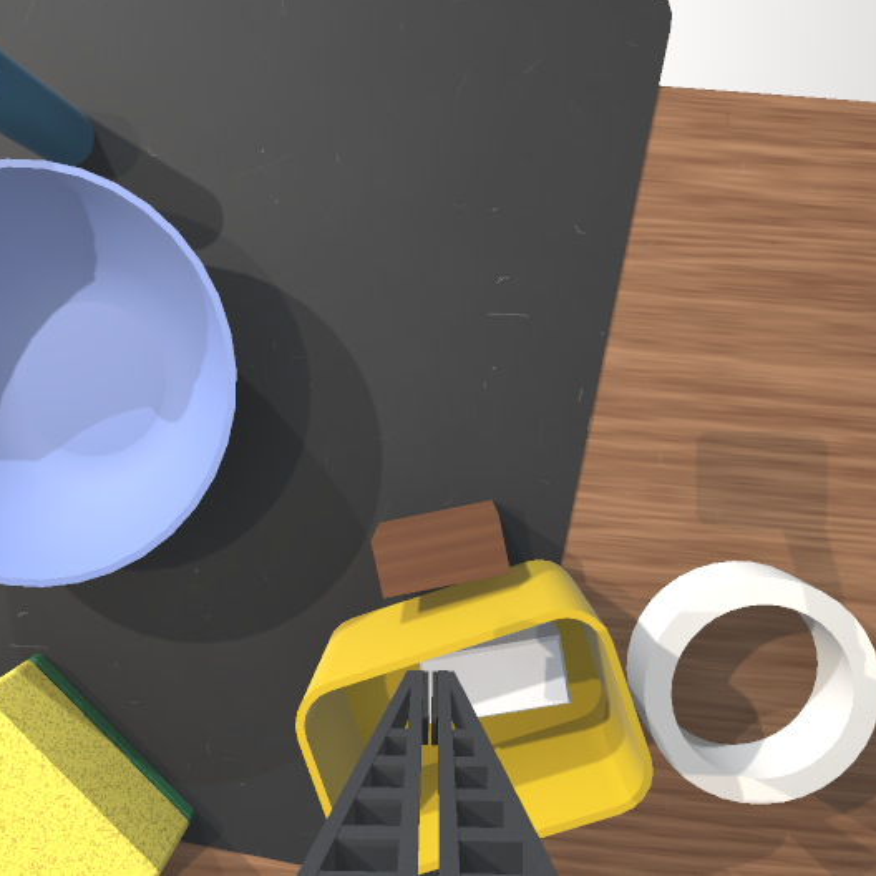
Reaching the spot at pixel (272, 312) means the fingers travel 0.07 m to the left, 0.11 m up and 0.13 m forward.
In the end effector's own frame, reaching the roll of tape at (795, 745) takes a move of 0.16 m to the right, 0.09 m down and 0.11 m forward.
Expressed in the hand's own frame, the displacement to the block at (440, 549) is 0.00 m to the right, 0.01 m up and 0.09 m forward.
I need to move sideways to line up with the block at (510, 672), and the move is 0.03 m to the right.
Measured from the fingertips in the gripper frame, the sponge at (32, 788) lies 0.17 m to the left, 0.09 m down and 0.08 m forward.
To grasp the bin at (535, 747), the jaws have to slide right.
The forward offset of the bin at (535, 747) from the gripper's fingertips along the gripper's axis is 0.10 m.
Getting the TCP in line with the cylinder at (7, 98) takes 0.15 m to the left and 0.18 m up.
